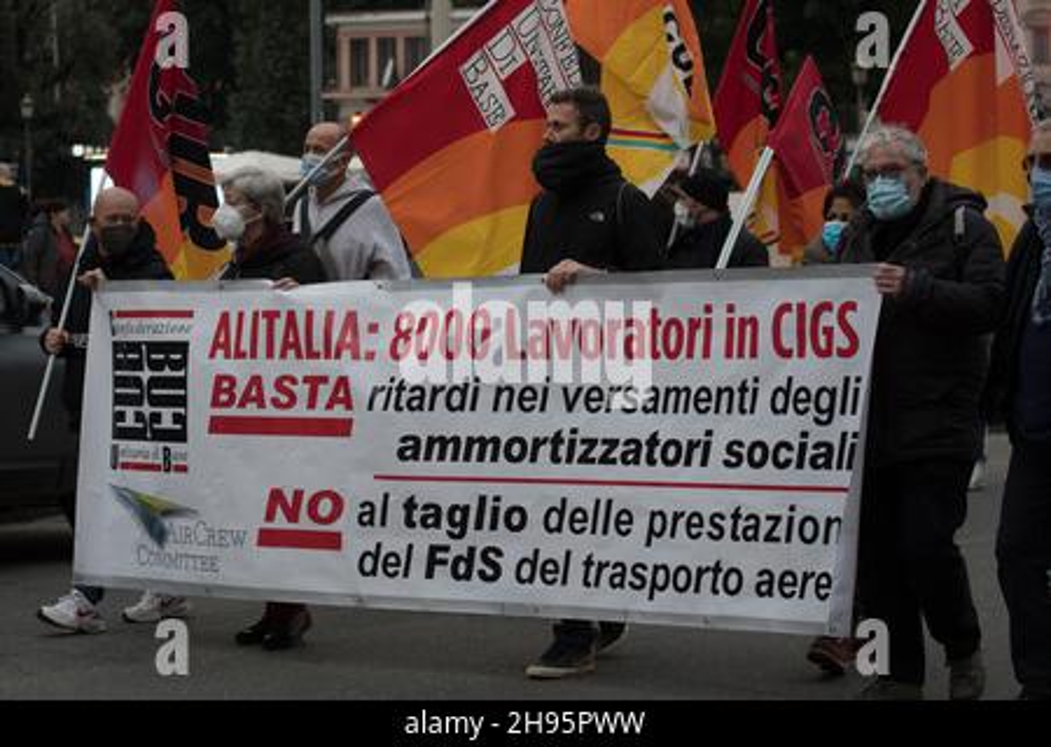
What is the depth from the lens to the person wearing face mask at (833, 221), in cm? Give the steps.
Opposite edges: (853, 179), (815, 264)
Actual size across the view ≈ 41.5 cm
Apparent size = √((853 − 815)² + (264 − 179)²) = 93 px
Focal length ≈ 4870 px
Depth = focal length × actual size / apparent size = 4870 × 41.5 / 93 = 2173.2 cm
